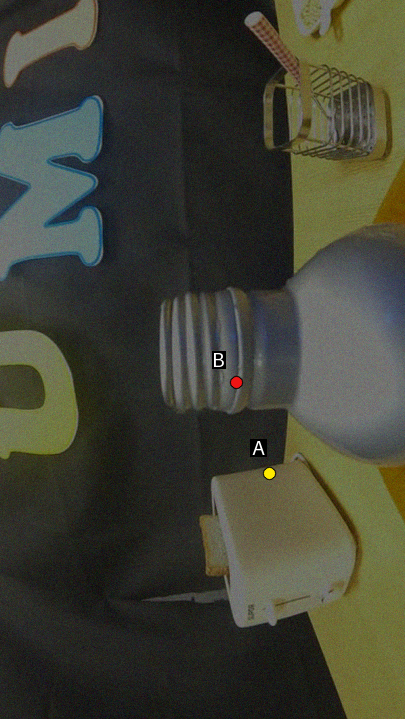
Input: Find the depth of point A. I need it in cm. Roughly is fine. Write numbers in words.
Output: Forty-seven centimetres
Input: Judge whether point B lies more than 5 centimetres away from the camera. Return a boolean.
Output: True
